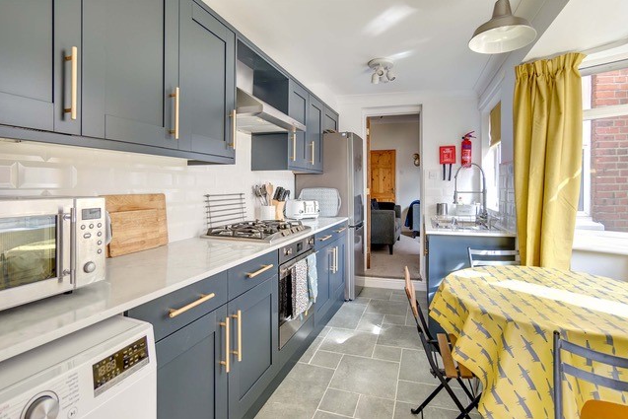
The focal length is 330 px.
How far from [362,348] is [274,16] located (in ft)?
8.30

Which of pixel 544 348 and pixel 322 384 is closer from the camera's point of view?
pixel 544 348

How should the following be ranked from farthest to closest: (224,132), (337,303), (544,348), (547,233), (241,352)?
(337,303), (547,233), (224,132), (241,352), (544,348)

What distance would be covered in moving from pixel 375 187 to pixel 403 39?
588 cm

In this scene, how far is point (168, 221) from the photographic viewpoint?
1.96 meters

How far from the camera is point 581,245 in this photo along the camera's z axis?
2.44 meters

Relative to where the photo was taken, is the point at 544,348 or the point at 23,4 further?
the point at 544,348

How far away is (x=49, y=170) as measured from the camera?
1345 millimetres

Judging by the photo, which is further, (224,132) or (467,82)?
(467,82)

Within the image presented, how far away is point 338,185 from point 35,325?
3050 mm

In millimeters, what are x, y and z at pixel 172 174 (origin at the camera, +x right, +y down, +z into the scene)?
(-853, -207, 1993)

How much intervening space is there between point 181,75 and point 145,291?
1073 millimetres

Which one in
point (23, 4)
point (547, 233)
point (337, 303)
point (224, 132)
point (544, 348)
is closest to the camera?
point (23, 4)

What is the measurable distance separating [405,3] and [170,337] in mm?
2303

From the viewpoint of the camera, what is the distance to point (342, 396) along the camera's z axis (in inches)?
78.6

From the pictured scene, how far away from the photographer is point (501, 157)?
3.16m

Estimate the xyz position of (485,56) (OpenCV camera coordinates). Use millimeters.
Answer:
(1562, -1392, 3026)

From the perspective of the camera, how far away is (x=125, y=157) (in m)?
1.69

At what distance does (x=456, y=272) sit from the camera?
6.40 feet

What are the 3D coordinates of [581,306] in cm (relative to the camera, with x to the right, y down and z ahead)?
(112, 41, 140)

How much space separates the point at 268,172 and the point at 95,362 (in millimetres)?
2449

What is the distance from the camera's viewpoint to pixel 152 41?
4.72 feet

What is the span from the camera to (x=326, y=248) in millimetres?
2996
